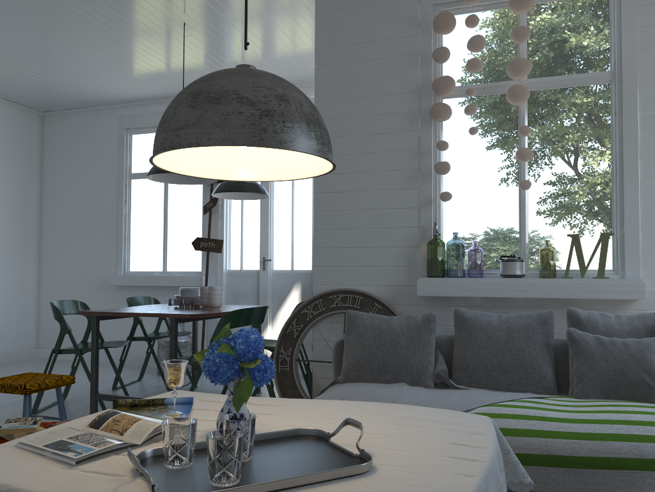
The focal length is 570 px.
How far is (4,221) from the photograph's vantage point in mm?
7923

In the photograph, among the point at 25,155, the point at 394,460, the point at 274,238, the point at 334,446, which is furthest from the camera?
the point at 25,155

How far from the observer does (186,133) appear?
1.61 metres

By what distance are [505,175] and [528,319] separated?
1.15m

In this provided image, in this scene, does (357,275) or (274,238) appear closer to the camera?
(357,275)

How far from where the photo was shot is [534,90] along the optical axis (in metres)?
4.14

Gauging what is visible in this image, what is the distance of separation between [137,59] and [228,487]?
6.08 metres

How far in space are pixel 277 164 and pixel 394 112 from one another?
2.49 metres

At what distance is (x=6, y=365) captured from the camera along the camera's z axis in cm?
769

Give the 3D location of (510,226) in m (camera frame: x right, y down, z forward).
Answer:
(1.34, -0.22, 4.16)

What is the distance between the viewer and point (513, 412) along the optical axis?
9.58ft

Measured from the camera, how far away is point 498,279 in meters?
3.96

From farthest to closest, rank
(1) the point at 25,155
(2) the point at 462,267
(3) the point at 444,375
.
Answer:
(2) the point at 462,267 → (1) the point at 25,155 → (3) the point at 444,375

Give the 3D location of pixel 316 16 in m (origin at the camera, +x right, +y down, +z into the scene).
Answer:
(-0.09, -1.96, 4.64)

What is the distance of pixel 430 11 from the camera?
14.2 feet

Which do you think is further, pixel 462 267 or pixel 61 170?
pixel 462 267

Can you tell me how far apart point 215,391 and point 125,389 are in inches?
36.4

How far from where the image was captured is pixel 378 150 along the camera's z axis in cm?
443

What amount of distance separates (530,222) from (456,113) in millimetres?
998

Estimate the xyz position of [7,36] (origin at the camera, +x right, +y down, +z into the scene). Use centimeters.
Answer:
(-329, -225, 583)

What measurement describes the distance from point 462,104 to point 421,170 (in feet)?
1.93

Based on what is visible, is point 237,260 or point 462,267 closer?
point 237,260

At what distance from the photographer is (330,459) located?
159 centimetres
